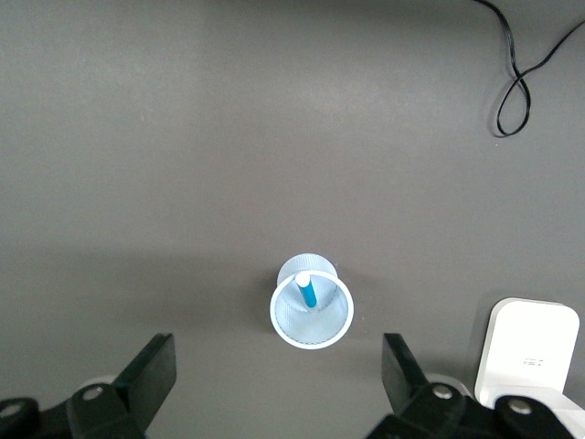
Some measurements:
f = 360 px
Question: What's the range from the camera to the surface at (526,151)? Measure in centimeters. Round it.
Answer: 46

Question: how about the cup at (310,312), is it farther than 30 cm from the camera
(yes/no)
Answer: Yes.

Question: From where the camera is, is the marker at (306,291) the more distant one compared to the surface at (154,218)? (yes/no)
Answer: No.

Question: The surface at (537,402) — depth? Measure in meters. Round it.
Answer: 0.10

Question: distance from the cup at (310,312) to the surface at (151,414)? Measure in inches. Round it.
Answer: 14

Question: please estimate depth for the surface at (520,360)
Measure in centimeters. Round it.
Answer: 48

